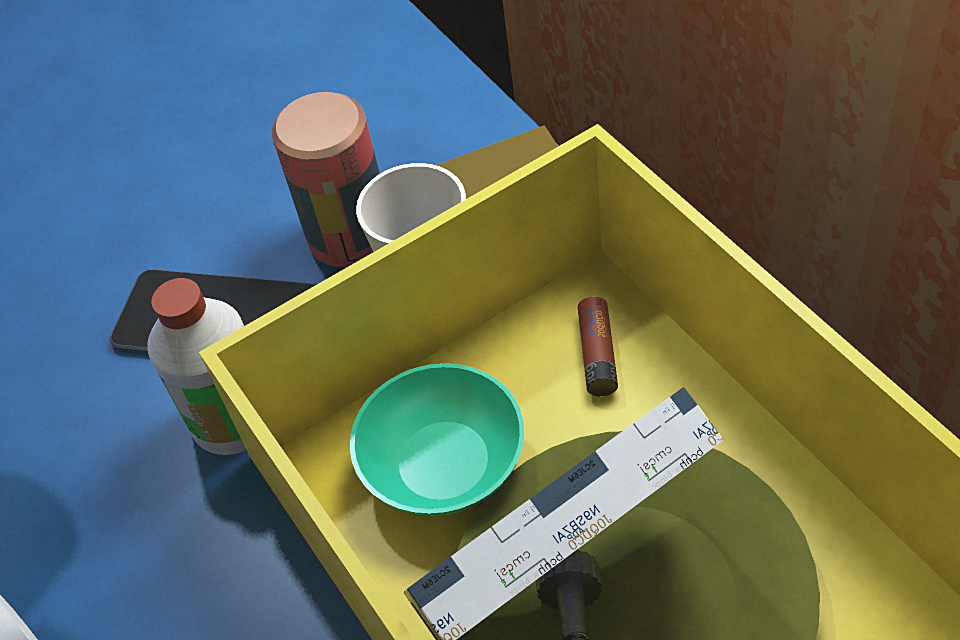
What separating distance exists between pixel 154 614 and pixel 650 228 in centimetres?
40.2

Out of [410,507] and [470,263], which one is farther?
[470,263]

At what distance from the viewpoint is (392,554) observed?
789 millimetres

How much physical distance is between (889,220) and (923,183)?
0.077 metres

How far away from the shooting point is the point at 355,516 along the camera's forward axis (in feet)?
2.653

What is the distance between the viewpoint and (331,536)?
66.8 cm

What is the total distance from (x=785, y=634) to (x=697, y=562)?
0.070 m

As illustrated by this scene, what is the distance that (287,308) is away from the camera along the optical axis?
0.768 metres

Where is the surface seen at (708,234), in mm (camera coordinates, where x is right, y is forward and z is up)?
(139, 767, 52)

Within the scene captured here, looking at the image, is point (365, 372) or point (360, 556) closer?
point (360, 556)

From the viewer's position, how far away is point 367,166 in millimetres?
881

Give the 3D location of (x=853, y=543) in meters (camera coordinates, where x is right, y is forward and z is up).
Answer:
(0.225, 0.758, -0.135)

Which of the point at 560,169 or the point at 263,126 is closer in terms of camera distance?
the point at 560,169

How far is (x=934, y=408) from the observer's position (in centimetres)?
127.5

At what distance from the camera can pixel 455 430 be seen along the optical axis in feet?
2.726

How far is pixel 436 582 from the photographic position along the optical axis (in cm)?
63.0

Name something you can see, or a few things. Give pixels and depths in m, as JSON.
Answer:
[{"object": "bottle", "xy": [184, 362], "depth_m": 0.777}, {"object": "can", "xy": [327, 172], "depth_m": 0.859}]

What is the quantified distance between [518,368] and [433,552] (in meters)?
0.148
